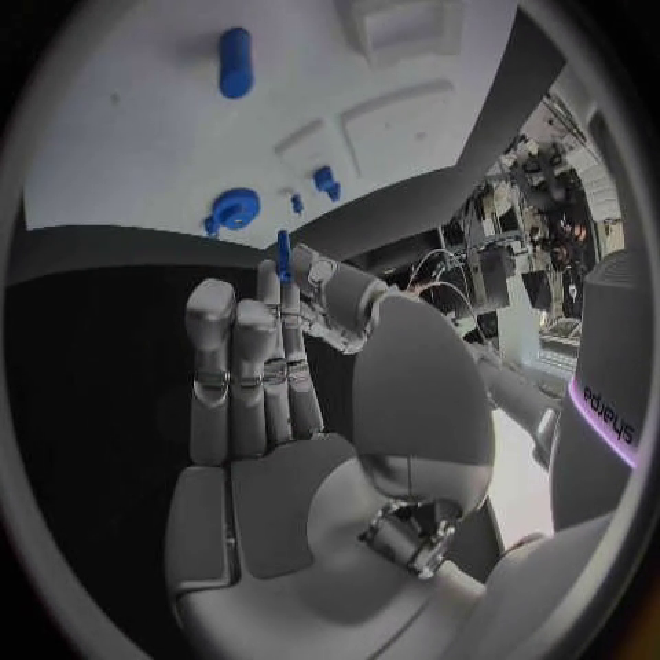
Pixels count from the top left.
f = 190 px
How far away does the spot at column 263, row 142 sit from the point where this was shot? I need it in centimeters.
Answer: Roughly 13.0cm from the viewpoint.
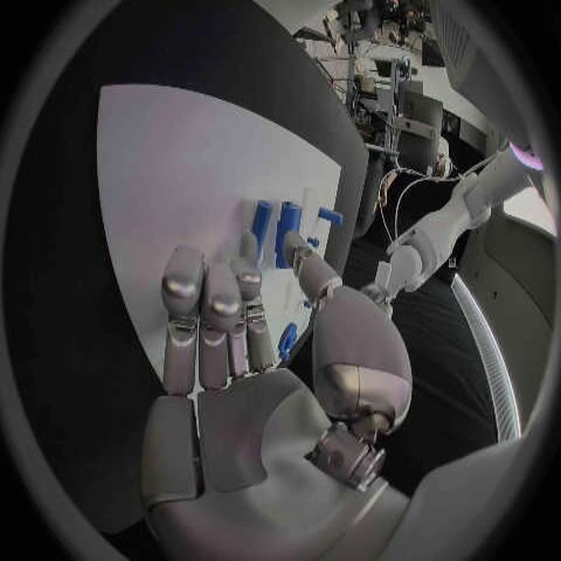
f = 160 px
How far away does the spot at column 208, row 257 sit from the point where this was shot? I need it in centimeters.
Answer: Roughly 13.0cm from the viewpoint.
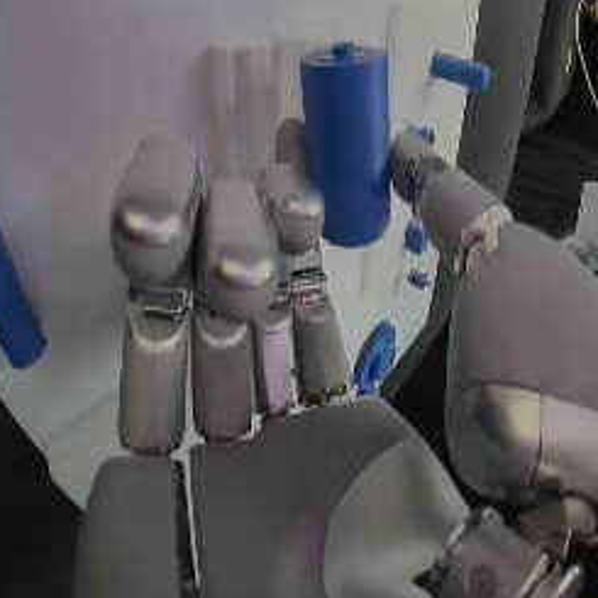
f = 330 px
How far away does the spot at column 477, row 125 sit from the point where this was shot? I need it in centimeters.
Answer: Roughly 33.4cm from the viewpoint.
